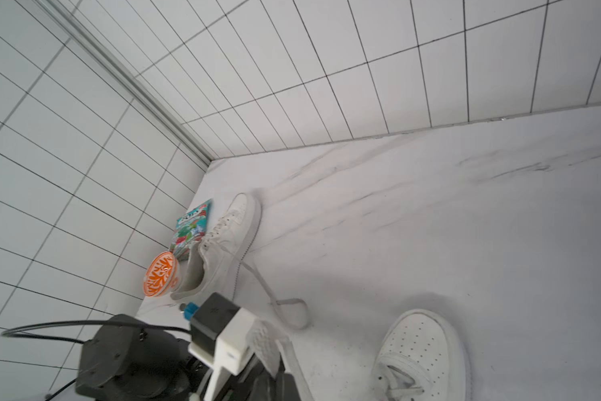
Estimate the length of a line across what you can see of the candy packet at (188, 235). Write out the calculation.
Real span ≈ 15.7 cm
Edges: (182, 261), (196, 207)
Span in pixels = √((196 - 182)² + (261 - 207)²) = 56 px
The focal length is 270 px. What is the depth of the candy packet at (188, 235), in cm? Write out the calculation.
Depth = focal length × real span / span in pixels = 270 × 15.7 / 56 = 75.7 cm
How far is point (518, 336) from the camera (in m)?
0.301
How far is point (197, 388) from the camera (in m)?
0.267
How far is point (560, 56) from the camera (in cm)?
34.1
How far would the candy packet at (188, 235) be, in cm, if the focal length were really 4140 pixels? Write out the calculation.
Depth = focal length × real span / span in pixels = 4140 × 15.7 / 56 = 1160.7 cm
